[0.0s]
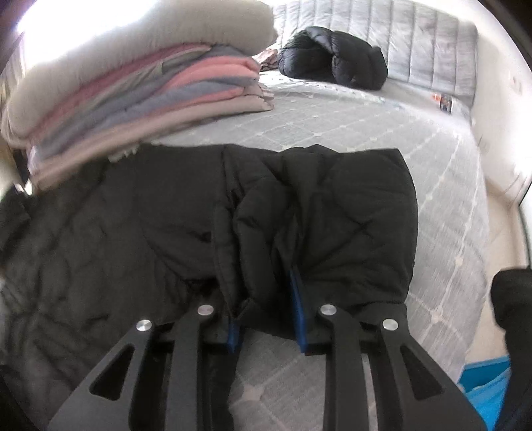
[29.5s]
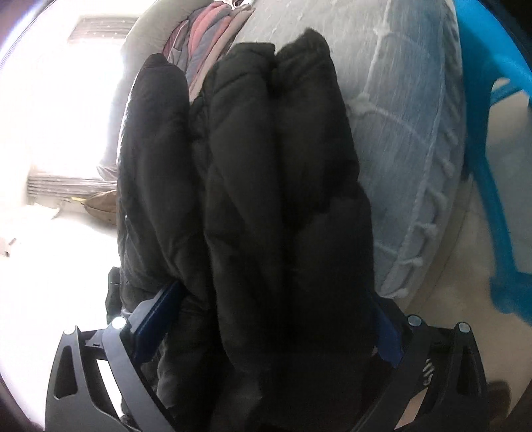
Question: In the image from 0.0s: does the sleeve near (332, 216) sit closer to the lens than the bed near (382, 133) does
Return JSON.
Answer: {"value": true}

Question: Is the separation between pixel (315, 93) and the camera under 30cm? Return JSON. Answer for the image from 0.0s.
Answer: {"value": false}

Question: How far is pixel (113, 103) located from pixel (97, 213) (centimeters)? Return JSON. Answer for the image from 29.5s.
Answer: {"value_cm": 204.7}

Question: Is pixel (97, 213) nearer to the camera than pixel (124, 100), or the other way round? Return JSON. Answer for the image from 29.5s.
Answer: {"value": "pixel (124, 100)"}

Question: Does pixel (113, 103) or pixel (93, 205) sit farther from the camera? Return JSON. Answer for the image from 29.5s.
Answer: {"value": "pixel (93, 205)"}

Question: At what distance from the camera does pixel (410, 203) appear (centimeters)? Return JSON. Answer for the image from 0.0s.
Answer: {"value_cm": 13.9}

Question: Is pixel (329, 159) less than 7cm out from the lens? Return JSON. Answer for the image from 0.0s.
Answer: {"value": false}

